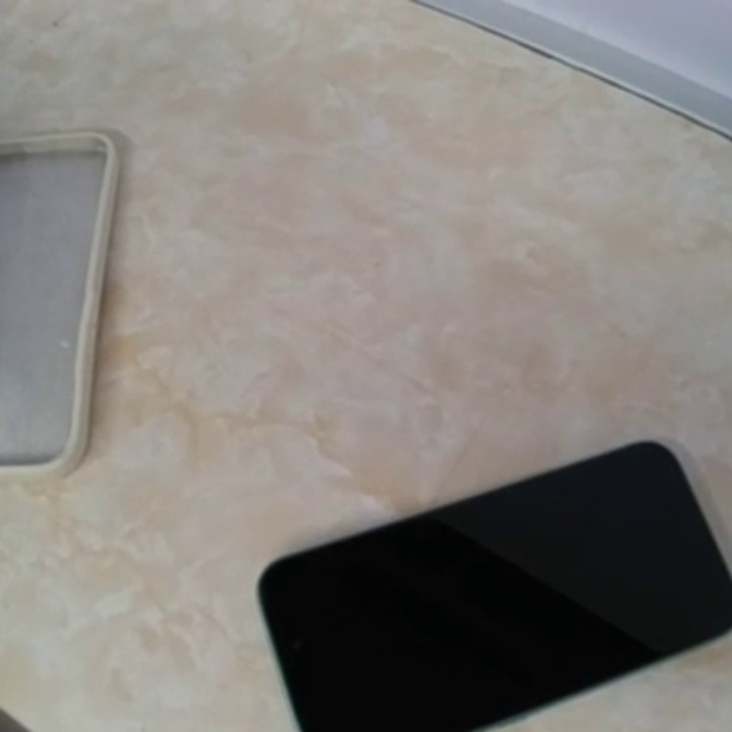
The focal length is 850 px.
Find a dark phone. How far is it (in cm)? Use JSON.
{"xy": [426, 628], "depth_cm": 25.8}
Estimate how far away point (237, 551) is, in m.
0.278
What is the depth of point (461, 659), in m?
0.254
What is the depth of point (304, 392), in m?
0.301
